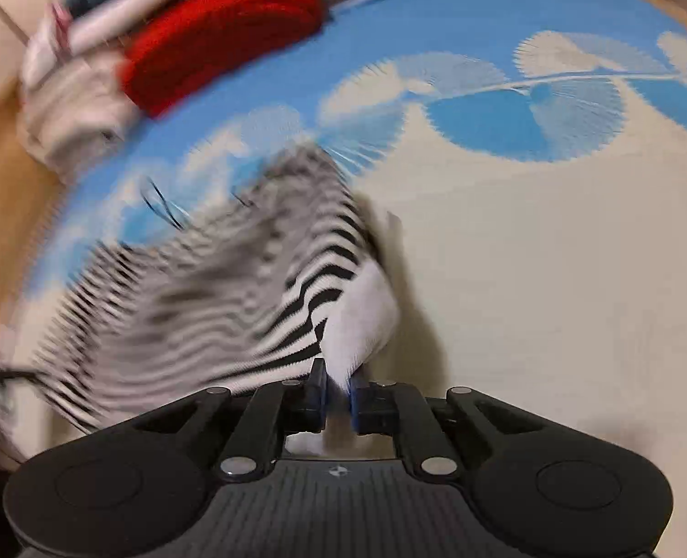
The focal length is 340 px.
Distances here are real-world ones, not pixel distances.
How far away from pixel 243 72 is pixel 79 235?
0.59 metres

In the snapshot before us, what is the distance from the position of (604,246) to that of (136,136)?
1.13m

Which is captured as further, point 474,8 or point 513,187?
point 474,8

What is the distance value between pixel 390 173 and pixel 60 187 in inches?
54.26

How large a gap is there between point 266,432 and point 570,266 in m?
0.25

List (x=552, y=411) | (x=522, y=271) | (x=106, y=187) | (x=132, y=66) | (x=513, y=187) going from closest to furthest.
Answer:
(x=552, y=411) < (x=522, y=271) < (x=513, y=187) < (x=132, y=66) < (x=106, y=187)

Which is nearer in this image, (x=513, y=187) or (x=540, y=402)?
(x=540, y=402)

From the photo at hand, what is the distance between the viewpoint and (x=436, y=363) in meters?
0.23

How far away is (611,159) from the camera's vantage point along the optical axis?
9.60 inches

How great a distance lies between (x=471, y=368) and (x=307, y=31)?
0.81 m

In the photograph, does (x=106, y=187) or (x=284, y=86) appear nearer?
(x=284, y=86)

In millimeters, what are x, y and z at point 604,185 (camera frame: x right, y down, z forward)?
(239, -87, 236)

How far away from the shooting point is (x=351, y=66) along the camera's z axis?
510 millimetres

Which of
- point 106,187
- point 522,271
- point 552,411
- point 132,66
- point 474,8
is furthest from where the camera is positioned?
point 106,187

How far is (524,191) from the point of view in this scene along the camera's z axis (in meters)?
0.27

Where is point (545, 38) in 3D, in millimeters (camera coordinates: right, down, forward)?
(325, -388, 372)

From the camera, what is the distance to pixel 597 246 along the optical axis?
0.716 feet

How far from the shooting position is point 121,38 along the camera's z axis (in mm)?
645

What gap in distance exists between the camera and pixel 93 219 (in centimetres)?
67.0

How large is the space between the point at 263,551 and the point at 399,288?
246mm

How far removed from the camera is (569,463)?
49mm

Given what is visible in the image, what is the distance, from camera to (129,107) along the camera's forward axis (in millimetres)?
780

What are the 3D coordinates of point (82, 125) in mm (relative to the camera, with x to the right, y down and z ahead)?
(-796, -479, 737)
